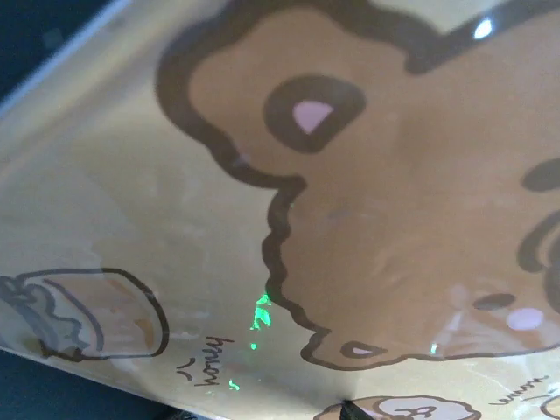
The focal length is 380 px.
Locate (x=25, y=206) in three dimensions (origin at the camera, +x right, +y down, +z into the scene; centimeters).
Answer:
(-4.2, -0.1, 6.0)

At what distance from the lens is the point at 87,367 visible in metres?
0.081

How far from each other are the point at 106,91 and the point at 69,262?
0.108 feet

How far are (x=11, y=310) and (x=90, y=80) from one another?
0.164 feet

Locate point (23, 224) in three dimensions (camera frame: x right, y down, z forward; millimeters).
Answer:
(-44, 2, 62)

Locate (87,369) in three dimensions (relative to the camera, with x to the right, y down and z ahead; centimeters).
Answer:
(-4.3, 3.6, 8.1)

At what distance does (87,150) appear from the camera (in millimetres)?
55

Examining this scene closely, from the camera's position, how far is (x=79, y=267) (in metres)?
0.067

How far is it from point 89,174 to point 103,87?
0.046 feet

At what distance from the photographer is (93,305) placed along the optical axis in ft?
0.237

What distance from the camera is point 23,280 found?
67 millimetres

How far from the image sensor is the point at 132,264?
6.8cm

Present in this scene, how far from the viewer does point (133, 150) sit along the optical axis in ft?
0.185

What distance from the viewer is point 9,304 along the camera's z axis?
7.0 cm

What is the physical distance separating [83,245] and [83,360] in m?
0.032

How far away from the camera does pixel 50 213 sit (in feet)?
0.200
